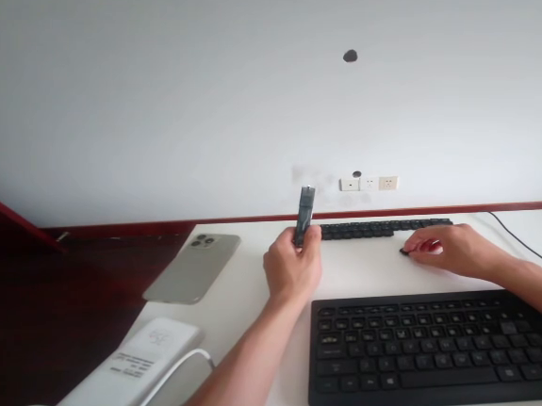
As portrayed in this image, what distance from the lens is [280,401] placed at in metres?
0.257

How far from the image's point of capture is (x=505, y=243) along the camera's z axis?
0.367 m

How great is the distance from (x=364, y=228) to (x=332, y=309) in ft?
0.644

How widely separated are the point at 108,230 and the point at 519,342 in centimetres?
201.8

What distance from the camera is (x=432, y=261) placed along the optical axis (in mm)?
338

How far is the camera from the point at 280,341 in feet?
0.961

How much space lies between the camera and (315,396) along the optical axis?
245mm

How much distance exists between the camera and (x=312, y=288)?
335 millimetres

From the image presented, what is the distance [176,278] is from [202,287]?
48 millimetres

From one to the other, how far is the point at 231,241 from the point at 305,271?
0.199 meters

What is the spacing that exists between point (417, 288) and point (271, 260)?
7.52 inches

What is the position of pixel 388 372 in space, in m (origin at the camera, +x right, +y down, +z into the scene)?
(0.109, 0.217, 0.238)

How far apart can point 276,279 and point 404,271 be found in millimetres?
173

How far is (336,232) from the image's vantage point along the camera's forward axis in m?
0.470

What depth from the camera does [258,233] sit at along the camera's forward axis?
20.29 inches

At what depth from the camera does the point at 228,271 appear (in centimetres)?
44.2

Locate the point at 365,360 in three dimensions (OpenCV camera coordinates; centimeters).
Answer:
(9.1, 20.9, 25.5)

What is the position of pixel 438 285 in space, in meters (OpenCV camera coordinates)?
(0.211, 0.137, 0.321)
